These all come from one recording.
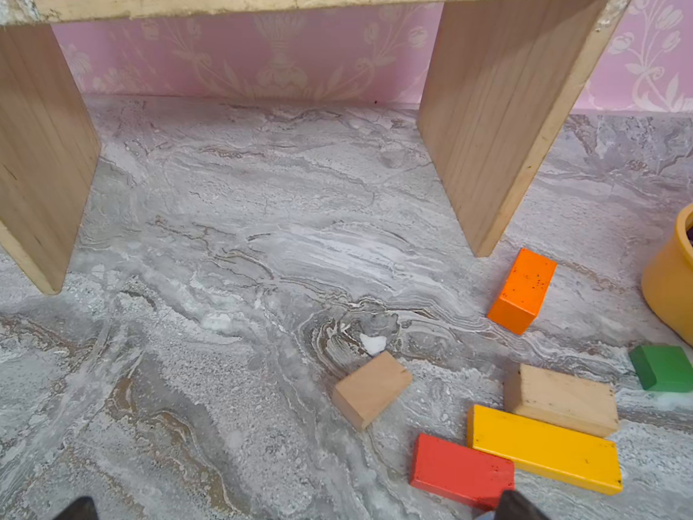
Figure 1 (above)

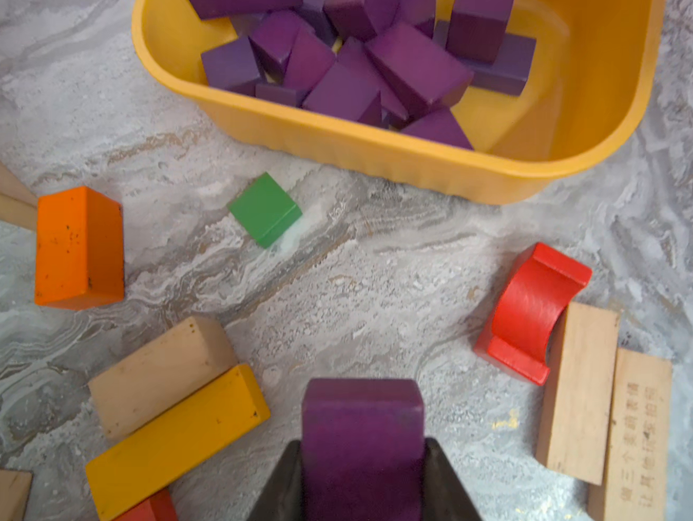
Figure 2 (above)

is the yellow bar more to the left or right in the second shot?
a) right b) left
b) left
